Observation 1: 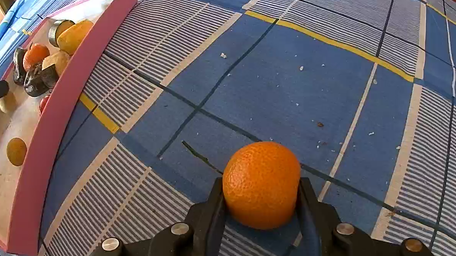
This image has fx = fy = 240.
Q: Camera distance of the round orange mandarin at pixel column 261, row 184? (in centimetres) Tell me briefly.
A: About 9.5 centimeters from the camera.
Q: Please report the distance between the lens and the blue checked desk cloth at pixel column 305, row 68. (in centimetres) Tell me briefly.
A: About 17.2 centimeters from the camera.
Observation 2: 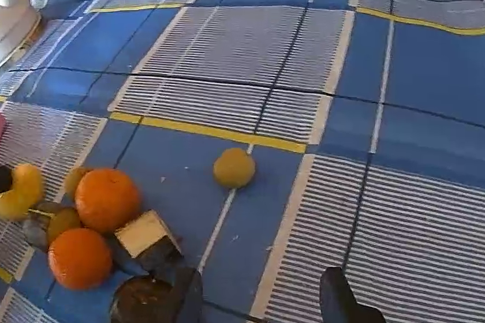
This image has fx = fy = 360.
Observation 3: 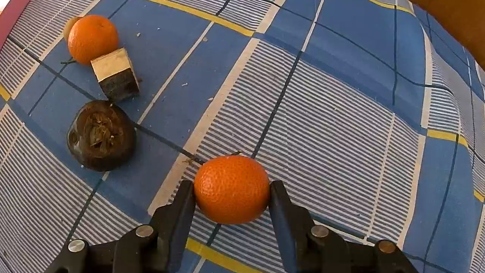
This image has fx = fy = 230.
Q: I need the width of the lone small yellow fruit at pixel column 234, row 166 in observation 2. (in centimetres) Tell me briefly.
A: About 2.6 centimeters.
